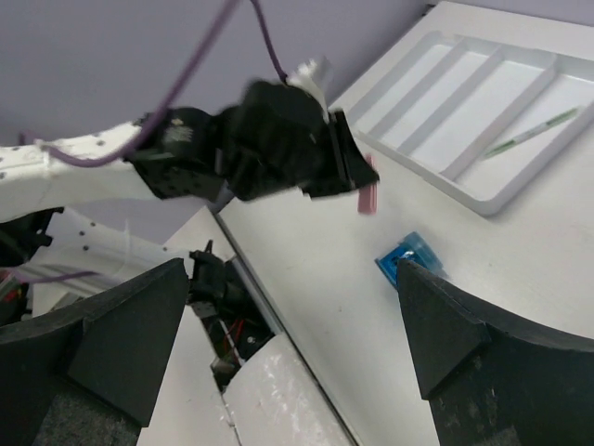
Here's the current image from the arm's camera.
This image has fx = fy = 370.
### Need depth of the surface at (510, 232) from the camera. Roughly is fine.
19 inches.

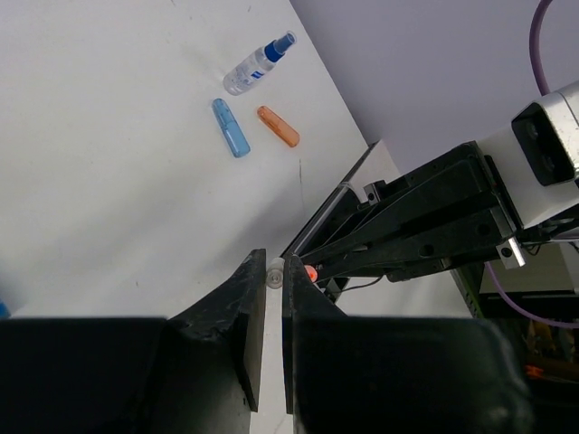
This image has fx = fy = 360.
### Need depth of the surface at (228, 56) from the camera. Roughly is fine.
21 inches.

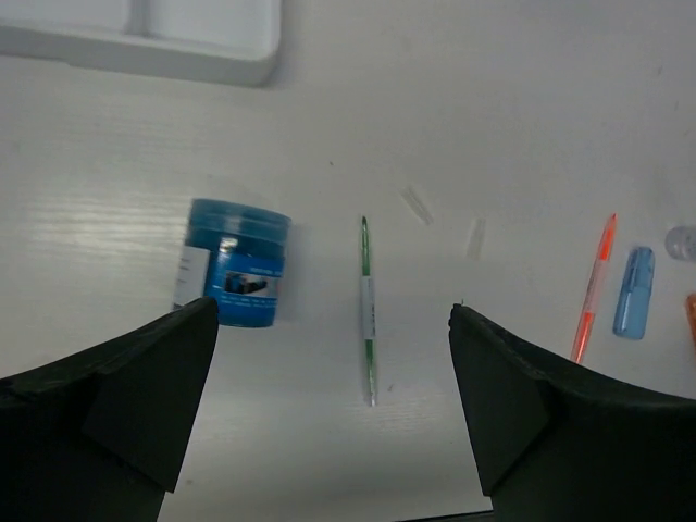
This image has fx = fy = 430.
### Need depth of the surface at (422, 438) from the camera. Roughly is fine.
13 inches.

